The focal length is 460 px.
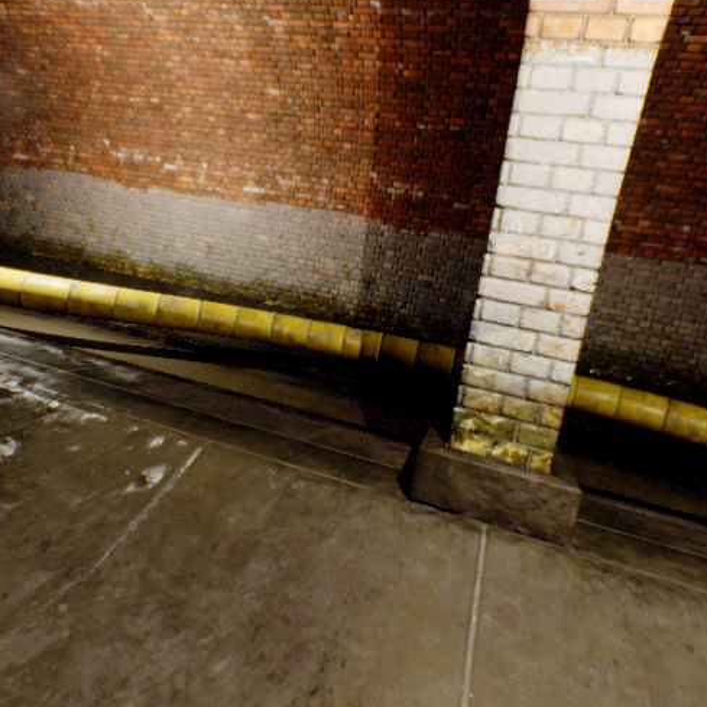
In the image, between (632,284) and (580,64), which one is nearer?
(580,64)

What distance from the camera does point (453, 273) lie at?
675 cm

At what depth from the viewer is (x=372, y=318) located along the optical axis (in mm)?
7163

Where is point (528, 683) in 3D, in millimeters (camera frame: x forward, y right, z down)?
(1407, 512, 956)

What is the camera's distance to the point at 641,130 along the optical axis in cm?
557

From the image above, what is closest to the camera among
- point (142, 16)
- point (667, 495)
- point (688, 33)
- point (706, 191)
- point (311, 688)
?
point (311, 688)

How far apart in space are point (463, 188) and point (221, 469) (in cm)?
576

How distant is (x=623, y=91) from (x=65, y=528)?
103 inches

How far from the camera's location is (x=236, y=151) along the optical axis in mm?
7413

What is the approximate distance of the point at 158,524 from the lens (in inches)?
70.8

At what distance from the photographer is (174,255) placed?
8.03m

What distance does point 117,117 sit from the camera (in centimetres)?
789

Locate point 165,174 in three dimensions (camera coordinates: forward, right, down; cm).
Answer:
(788, -326, -314)

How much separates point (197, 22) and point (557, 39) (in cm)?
655

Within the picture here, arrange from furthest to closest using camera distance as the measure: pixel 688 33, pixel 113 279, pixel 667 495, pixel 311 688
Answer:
pixel 113 279
pixel 688 33
pixel 667 495
pixel 311 688

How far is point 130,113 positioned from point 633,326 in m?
8.64

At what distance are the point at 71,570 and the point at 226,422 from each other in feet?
3.17

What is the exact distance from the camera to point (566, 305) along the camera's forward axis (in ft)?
5.93

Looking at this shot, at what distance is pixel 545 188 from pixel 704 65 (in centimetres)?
513

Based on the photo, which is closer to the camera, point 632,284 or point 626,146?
point 626,146

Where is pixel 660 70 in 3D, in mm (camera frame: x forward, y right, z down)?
(5073, 3516, -3262)

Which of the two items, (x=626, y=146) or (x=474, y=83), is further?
(x=474, y=83)

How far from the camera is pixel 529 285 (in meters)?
1.83
